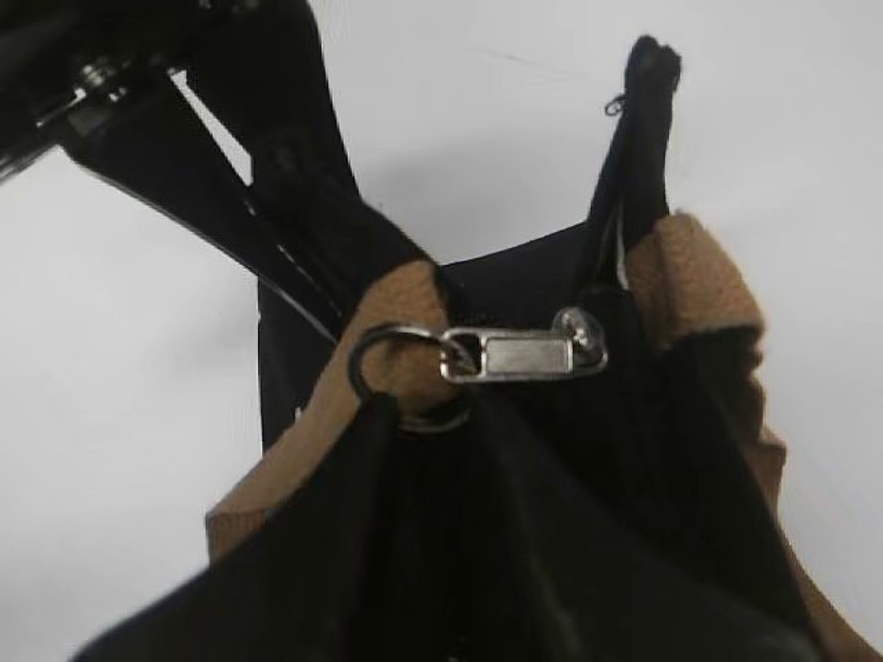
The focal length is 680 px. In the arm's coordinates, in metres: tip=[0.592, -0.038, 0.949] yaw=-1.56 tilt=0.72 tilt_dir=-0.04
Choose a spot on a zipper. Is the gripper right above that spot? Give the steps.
Zipper: at (519, 356)
Going straight down, the gripper lands at: (438, 447)
Offset right in the picture ≈ 0.013 m
Offset up in the picture ≈ 0.014 m
Picture right, in the arm's axes = (cos(yaw), sin(yaw)) = (cos(-1.56), sin(-1.56)) = (0.011, -1.000)
Picture up, in the arm's axes = (-sin(yaw), cos(yaw)) = (1.000, 0.011)
Move = offset right · picture right + offset up · picture up = 0.013 · (0.011, -1.000) + 0.014 · (1.000, 0.011) = (0.014, -0.013) m
New position = tip + move = (0.592, -0.038) + (0.014, -0.013) = (0.606, -0.051) m
Distance to move = √(0.014² + (-0.013)²) = 0.019 m
Lined up (within 0.02 m)? 0.019 < 0.02, so yes
